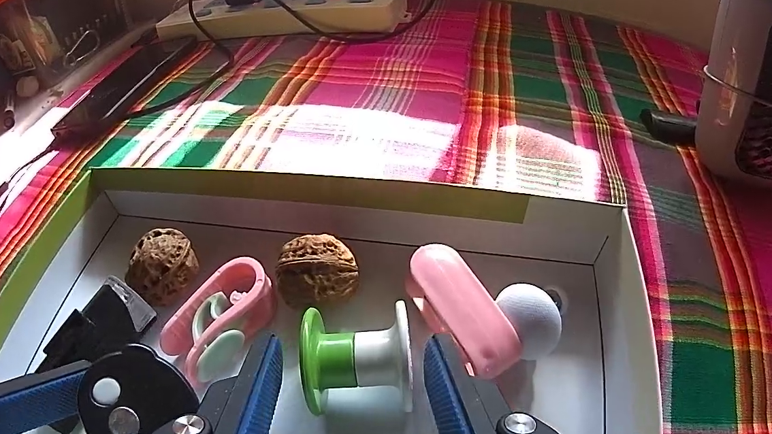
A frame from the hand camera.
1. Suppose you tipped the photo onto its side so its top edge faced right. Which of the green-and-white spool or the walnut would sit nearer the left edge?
The green-and-white spool.
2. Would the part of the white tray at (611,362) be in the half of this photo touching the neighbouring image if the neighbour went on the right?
Yes.
